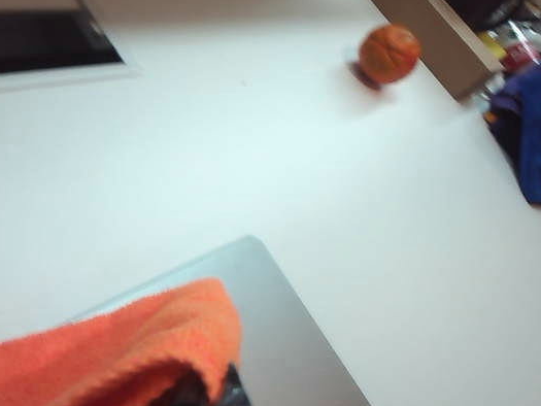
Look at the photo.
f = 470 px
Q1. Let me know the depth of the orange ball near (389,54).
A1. Roughly 0.589 m from the viewpoint.

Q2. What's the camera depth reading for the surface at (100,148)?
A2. 0.351 m.

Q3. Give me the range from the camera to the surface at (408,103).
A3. Approximately 0.662 m.

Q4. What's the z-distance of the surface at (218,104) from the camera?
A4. It's about 0.449 m away.

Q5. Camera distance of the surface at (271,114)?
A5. It's 0.483 m away.

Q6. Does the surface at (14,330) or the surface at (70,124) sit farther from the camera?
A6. I'd go with the surface at (70,124).

